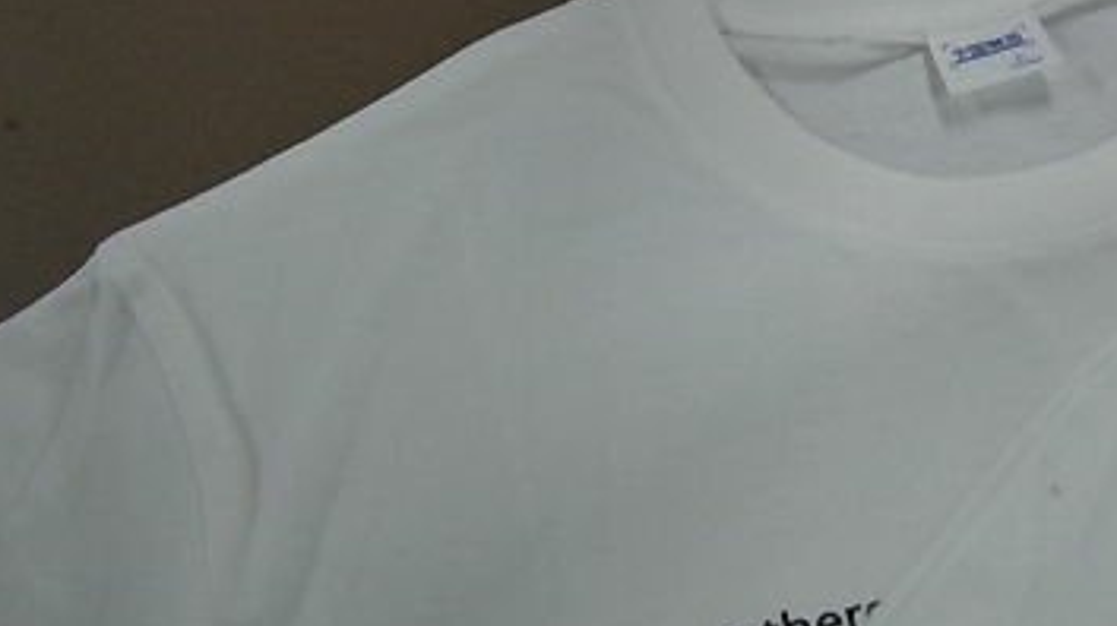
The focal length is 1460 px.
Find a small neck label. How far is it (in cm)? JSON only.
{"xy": [1010, 49], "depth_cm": 38.9}
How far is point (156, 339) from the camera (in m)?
0.38
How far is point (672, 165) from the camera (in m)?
0.39
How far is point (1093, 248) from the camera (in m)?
0.36
